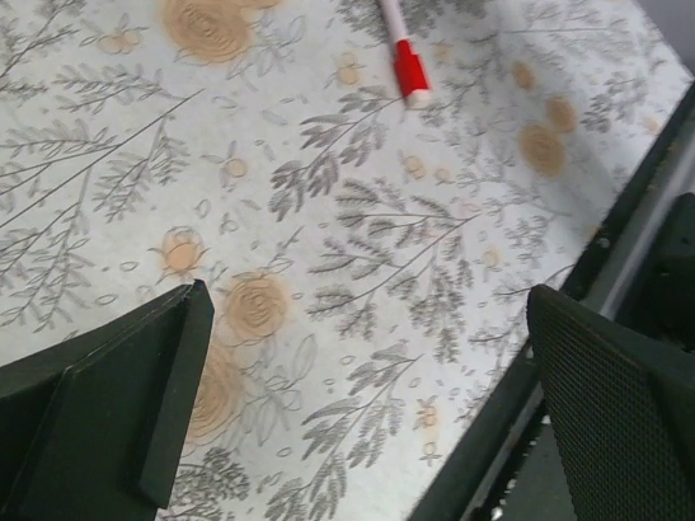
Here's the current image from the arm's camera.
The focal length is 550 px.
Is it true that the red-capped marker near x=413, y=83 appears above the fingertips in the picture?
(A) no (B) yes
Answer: (B)
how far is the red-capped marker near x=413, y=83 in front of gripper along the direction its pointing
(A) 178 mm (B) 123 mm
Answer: (A)
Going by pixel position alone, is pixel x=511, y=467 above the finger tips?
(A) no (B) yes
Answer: (A)
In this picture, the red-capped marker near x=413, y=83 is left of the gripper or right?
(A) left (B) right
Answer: (B)
